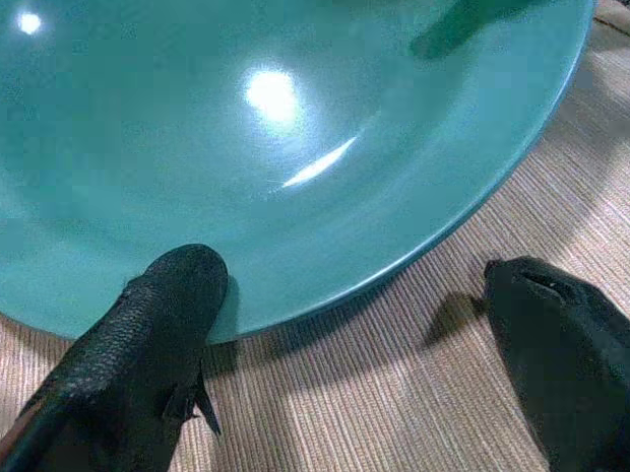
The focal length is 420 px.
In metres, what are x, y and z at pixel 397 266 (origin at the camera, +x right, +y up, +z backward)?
(0.019, -0.007, -0.093)

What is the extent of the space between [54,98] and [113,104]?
0.024 m

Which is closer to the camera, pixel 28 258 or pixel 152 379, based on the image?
pixel 152 379

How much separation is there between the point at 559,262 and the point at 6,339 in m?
0.163

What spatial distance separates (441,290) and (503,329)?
2.5 cm

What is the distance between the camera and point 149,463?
67mm

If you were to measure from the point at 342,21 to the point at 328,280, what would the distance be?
86 mm

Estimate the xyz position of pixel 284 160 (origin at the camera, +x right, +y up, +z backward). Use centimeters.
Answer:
(-0.9, 2.3, -12.4)

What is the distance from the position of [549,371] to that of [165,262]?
0.078 meters

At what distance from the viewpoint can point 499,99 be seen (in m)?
0.102

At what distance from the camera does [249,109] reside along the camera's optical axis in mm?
130

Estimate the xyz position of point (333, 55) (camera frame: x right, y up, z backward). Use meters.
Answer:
(0.006, 0.058, -0.131)

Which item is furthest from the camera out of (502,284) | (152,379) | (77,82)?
(77,82)

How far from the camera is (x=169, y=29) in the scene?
142 mm

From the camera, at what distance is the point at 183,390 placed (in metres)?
0.076

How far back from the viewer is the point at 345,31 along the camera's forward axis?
0.428ft

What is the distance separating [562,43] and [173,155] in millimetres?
112

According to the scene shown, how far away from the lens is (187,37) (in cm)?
14.0

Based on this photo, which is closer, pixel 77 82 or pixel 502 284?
pixel 502 284

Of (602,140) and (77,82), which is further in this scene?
(77,82)

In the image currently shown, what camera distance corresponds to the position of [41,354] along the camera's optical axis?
123 millimetres

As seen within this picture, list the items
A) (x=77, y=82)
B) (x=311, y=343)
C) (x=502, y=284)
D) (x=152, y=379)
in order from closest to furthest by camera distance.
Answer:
(x=152, y=379) → (x=502, y=284) → (x=311, y=343) → (x=77, y=82)

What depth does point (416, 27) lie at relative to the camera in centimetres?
12.1
